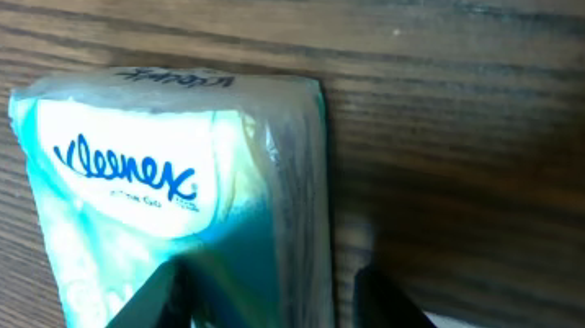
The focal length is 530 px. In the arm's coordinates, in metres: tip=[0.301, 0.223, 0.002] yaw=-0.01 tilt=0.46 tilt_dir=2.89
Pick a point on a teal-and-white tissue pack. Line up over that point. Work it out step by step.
Teal-and-white tissue pack: pixel (178, 154)
Where the gripper would land: (287, 291)
Error right in the picture: about -0.014 m
Error up in the picture: about 0.028 m
Picture right, in the arm's axes = (cos(yaw), sin(yaw)) = (cos(-0.01), sin(-0.01)) = (1.000, -0.010)
Picture up, in the arm's axes = (-sin(yaw), cos(yaw)) = (0.010, 1.000)
Move = error right * picture right + error up * picture up = -0.014 * (1.000, -0.010) + 0.028 * (0.010, 1.000) = (-0.014, 0.028) m
Goal = tip + move = (0.301, 0.223) + (-0.014, 0.028) = (0.287, 0.251) m
Distance to move = sqrt((-0.014)^2 + 0.028^2) = 0.031 m
Lined up before the move (within 0.02 m)? 0.031 >= 0.02, so no
